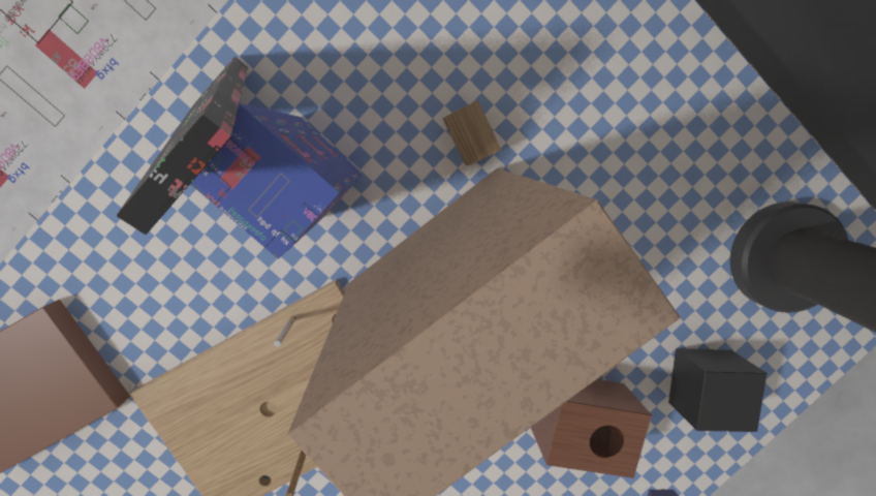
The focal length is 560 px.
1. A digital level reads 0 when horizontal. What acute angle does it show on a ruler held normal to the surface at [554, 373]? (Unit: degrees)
90 degrees
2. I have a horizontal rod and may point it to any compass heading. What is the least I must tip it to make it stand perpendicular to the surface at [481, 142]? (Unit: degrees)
90 degrees
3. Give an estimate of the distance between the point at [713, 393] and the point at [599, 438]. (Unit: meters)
0.095 m
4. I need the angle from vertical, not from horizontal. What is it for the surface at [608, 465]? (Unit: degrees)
90 degrees
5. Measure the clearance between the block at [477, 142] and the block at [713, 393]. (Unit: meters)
0.231 m
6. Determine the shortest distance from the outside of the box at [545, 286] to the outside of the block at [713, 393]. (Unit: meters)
0.161 m
